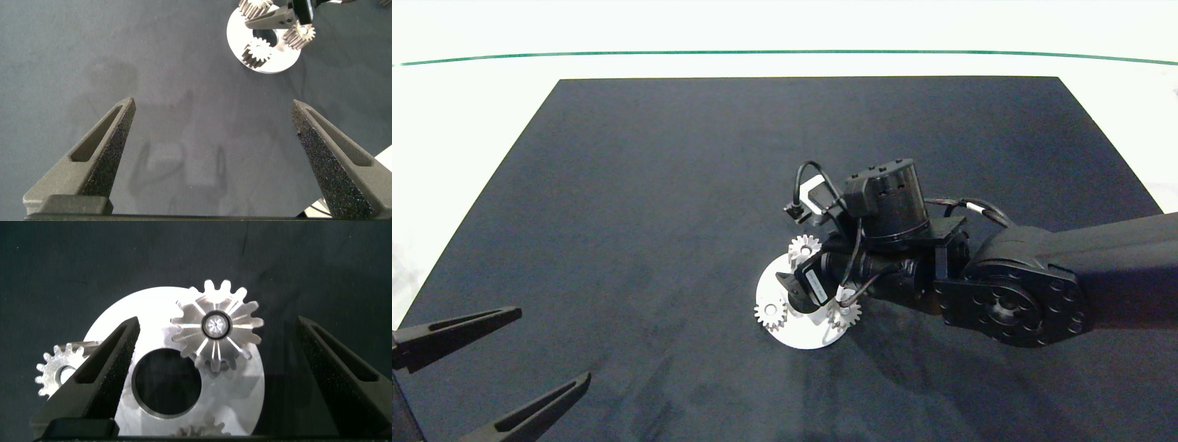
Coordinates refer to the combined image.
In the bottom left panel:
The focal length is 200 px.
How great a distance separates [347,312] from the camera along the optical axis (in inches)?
5.46

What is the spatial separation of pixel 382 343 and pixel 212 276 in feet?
0.417

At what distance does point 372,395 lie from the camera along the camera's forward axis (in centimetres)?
7.0

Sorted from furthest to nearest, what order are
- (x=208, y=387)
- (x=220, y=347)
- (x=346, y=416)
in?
(x=208, y=387), (x=220, y=347), (x=346, y=416)

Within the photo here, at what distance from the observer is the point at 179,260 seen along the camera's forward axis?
0.147 meters

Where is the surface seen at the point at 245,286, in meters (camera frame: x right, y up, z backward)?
(0.033, 0.033, -0.143)

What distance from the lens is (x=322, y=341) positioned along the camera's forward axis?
0.320 ft

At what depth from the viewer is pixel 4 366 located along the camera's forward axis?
15.9 centimetres

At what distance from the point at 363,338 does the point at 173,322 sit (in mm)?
133

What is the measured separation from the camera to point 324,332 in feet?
0.341

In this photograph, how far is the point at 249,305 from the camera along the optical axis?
105mm

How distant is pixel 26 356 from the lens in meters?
0.157

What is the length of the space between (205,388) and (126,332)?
0.067 meters

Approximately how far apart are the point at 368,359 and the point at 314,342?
72mm

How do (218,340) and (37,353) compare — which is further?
(37,353)

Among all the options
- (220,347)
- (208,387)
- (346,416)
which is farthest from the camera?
(208,387)

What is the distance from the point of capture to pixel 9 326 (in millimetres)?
158

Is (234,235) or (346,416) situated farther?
(234,235)

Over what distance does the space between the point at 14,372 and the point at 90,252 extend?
0.113 meters

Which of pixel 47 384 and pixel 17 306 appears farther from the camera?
pixel 17 306

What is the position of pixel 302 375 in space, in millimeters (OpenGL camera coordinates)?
(74, -31, -141)

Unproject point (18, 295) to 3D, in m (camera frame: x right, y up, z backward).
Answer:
(-0.144, 0.029, -0.157)

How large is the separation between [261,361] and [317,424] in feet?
0.198
